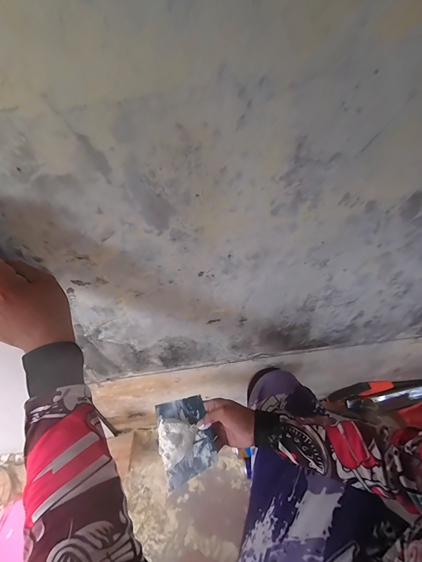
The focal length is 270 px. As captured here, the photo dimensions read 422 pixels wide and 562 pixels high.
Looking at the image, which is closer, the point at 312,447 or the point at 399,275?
the point at 312,447

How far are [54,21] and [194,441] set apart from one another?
0.597 meters

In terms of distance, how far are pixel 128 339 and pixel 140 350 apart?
0.149 ft

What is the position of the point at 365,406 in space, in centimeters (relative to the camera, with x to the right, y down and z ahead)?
(48.3, 39.4, 83.5)

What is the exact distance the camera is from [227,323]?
1.713 feet

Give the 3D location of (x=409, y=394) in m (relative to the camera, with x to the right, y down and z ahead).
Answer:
(0.672, 0.385, 0.902)

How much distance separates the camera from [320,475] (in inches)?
17.99

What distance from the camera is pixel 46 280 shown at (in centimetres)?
30.7

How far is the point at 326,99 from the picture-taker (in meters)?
0.270

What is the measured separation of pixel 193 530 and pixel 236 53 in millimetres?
924

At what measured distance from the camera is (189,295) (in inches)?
17.72

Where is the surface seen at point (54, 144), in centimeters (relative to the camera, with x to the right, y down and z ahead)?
(-15.8, -13.8, 26.8)

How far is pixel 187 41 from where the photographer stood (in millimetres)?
226

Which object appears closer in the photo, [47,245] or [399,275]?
[47,245]

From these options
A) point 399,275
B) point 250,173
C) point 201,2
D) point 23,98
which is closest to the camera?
point 201,2

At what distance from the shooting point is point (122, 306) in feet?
1.446

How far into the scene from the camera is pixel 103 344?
19.84 inches

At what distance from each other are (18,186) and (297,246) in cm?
36.5

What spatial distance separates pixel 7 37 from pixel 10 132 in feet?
0.242

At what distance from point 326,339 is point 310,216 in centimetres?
36.8

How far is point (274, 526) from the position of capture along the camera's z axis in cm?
42.9

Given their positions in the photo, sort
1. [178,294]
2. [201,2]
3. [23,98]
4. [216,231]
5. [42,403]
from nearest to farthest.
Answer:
[201,2]
[23,98]
[42,403]
[216,231]
[178,294]
